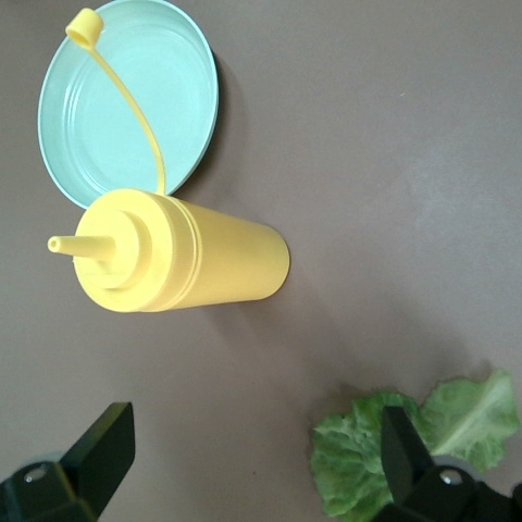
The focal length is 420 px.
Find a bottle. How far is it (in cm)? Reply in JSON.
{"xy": [184, 264], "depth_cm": 20.5}
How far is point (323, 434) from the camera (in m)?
0.33
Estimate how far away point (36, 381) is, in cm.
43.8
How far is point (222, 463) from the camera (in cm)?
36.5
